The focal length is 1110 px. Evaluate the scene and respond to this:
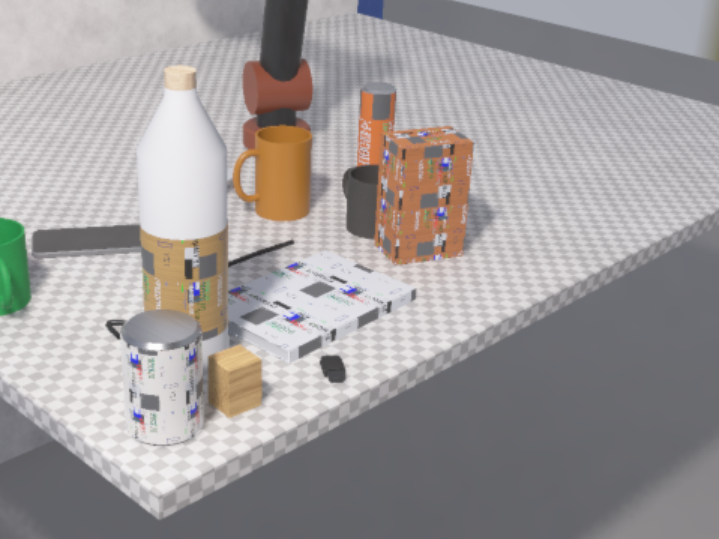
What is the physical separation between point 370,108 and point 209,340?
0.614 meters

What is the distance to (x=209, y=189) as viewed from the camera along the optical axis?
1.069m

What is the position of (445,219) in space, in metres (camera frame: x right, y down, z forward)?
(0.107, -0.062, 1.410)

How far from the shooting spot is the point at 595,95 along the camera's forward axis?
2.127 metres

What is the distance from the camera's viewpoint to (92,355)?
1175 millimetres

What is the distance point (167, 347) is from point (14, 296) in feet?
1.121

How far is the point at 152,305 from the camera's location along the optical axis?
112.2cm

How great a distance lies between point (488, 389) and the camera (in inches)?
106.63

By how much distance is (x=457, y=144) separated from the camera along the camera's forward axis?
1370 millimetres

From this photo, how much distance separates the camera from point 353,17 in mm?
2622

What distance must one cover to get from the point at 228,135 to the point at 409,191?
1.800 feet

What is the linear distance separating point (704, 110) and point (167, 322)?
1.366 m

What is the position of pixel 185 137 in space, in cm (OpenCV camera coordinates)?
(-16.4, -12.4, 104.7)

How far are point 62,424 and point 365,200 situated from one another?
0.551m

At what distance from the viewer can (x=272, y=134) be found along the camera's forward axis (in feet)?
5.050

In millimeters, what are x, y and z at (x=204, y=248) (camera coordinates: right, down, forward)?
(-152, -21, 1091)

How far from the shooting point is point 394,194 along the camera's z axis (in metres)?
1.383
